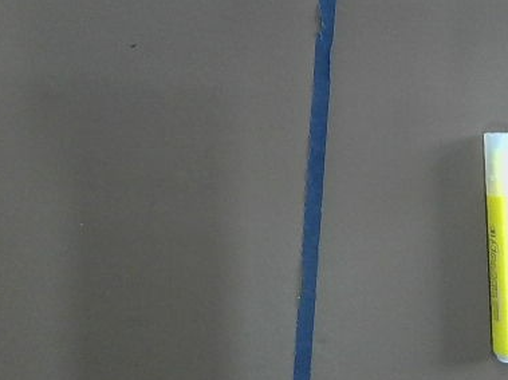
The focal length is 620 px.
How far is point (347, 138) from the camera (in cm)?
36.2
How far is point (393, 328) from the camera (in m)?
0.365
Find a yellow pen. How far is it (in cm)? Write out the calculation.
Pixel: (499, 142)
Edge pixels: (496, 132), (507, 363)
Size in pixels = √((507 − 496)² + (363 − 132)²) = 231 px
Real size ≈ 13.4 cm
Depth = focal length × real size ÷ size in pixels = 620 × 13.4 ÷ 231 = 36.0 cm
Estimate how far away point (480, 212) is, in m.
0.365
